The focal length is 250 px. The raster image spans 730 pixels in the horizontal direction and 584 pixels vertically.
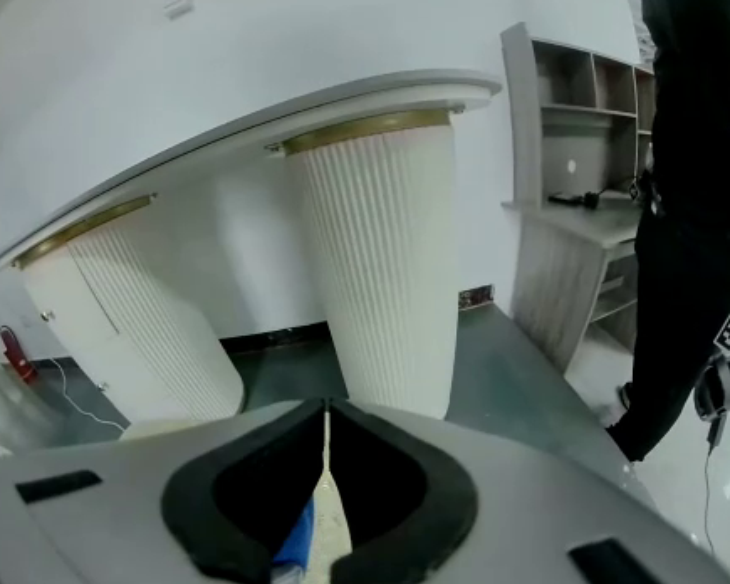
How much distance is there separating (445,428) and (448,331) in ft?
1.41

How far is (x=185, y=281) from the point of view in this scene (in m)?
0.65

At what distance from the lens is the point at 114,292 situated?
1.305ft

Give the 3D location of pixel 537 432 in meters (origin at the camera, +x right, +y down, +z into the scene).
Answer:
(0.504, 0.403, 0.635)

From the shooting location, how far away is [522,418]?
0.68m

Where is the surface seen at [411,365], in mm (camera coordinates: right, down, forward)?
(98, 150, 521)

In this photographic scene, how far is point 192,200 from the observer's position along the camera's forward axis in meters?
0.71

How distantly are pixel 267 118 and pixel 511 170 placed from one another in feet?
3.10

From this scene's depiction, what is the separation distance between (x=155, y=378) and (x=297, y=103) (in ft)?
2.28

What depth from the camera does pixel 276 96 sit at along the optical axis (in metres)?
0.61

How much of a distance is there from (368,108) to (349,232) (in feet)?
0.60

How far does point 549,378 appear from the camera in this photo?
77.0 centimetres

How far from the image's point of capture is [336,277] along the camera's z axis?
439 millimetres

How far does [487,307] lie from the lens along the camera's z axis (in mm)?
1083

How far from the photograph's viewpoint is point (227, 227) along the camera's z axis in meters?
0.79

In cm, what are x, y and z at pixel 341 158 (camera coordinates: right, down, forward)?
(-2.7, -17.3, 30.3)

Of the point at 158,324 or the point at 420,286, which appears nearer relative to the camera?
the point at 420,286

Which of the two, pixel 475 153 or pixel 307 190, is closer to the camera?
pixel 307 190

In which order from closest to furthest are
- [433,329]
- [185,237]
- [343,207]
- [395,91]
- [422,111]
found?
1. [395,91]
2. [422,111]
3. [343,207]
4. [433,329]
5. [185,237]

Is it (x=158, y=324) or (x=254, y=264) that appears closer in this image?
(x=158, y=324)

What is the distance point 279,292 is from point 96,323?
633 mm

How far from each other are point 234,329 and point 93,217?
2.470ft

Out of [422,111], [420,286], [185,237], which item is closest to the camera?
[422,111]
